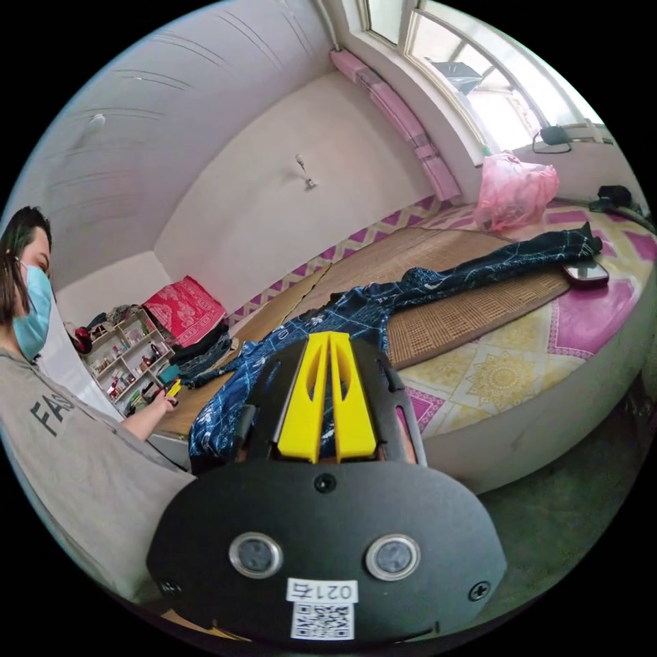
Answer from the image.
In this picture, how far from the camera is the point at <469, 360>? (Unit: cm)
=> 22.1 cm
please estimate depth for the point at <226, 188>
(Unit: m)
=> 1.845 m
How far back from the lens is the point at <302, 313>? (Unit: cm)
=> 90.5 cm
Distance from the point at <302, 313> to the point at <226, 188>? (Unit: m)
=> 2.355 m
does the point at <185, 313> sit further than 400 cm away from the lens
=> nope
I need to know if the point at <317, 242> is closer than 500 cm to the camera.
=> yep
